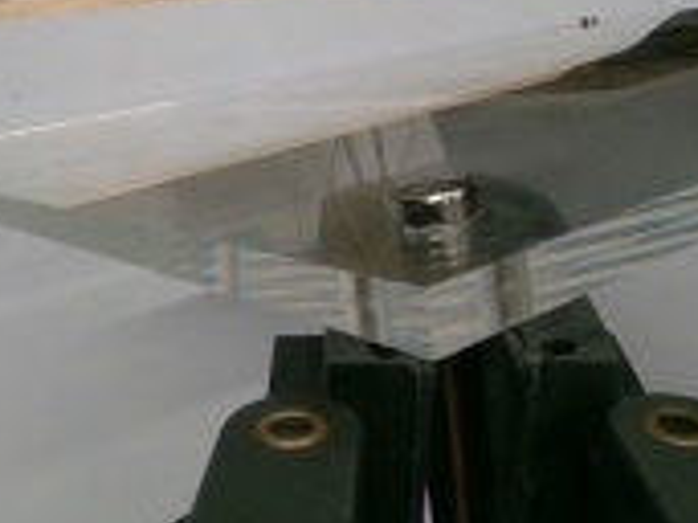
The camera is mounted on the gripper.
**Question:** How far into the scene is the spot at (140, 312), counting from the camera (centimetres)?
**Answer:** Depth: 26.5 cm.

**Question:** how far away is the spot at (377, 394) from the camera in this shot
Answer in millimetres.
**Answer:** Estimated at 79 mm.

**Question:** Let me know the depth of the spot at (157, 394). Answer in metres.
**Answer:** Somewhere near 0.243 m.

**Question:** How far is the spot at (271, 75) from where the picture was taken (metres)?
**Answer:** Estimated at 0.391 m.

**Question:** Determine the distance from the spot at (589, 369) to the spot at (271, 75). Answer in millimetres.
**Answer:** I get 331 mm.

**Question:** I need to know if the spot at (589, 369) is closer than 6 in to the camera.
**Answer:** yes

